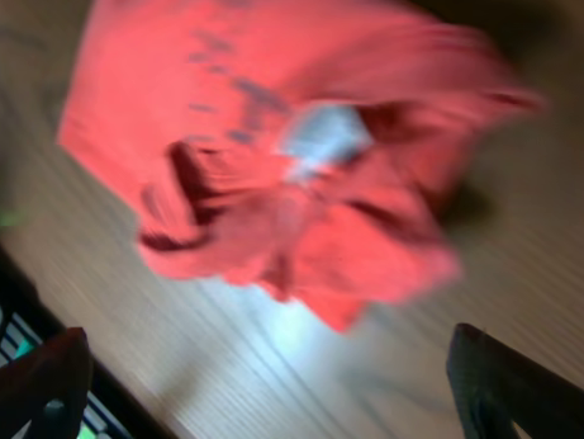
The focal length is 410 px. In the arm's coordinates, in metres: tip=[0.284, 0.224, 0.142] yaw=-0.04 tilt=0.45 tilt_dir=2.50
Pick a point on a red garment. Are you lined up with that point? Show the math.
Red garment: pixel (212, 57)
Where the gripper would land: (353, 245)
Error right in the image ≈ -0.065 m
Error up in the image ≈ 0.085 m
Image right, in the arm's axes = (cos(yaw), sin(yaw)) = (cos(-0.04), sin(-0.04)) = (0.999, -0.040)
Image up, in the arm's axes = (-sin(yaw), cos(yaw)) = (0.040, 0.999)
Move = error right * image right + error up * image up = -0.065 * (0.999, -0.040) + 0.085 * (0.040, 0.999) = (-0.062, 0.088) m
Goal = tip + move = (0.284, 0.224) + (-0.062, 0.088) = (0.222, 0.312) m
Length of the move = sqrt((-0.062)^2 + 0.088^2) = 0.108 m
Lined up (within 0.02 m)? 0.108 >= 0.02, so no
